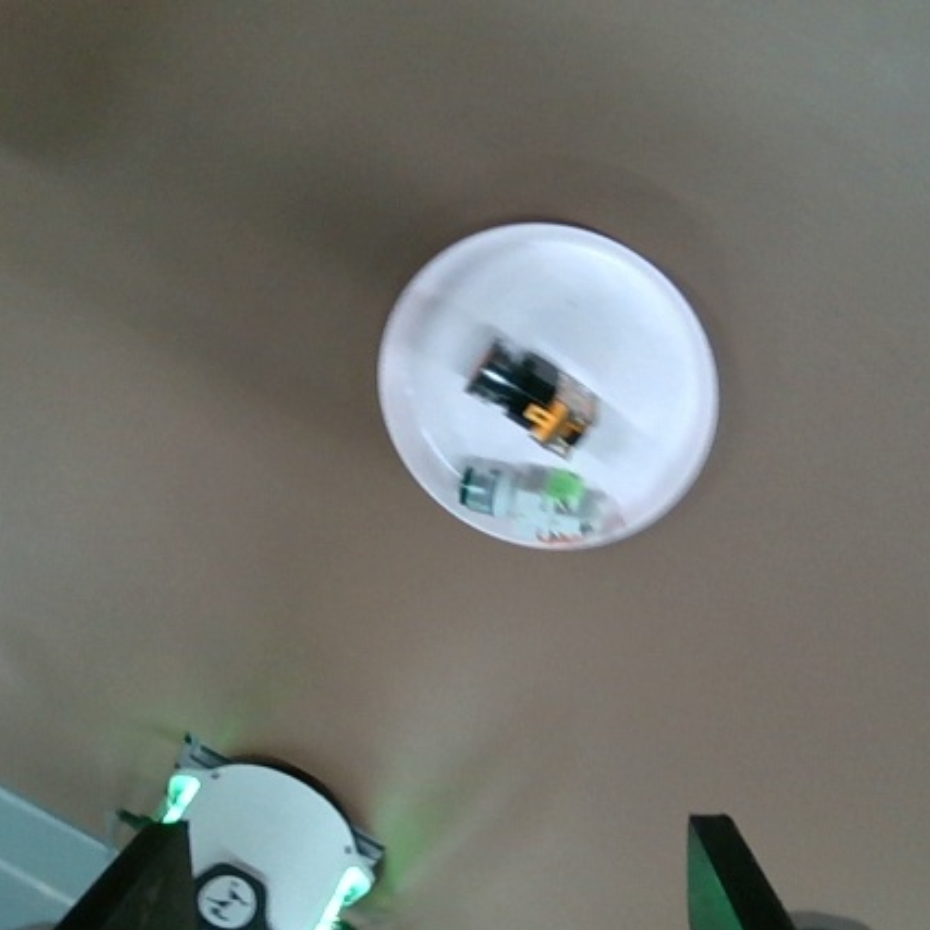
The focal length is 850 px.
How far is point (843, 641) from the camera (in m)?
0.508
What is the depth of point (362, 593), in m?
0.577
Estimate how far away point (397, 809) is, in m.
0.676
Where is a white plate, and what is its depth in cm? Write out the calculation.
Position in the image: (573, 299)
Endpoints: (380, 386), (717, 386)
Apparent size = 717 - 380 = 337 px
Actual size ≈ 18.5 cm
Distance from the camera = focal length × actual size / apparent size = 850 × 18.5 / 337 = 46.7 cm
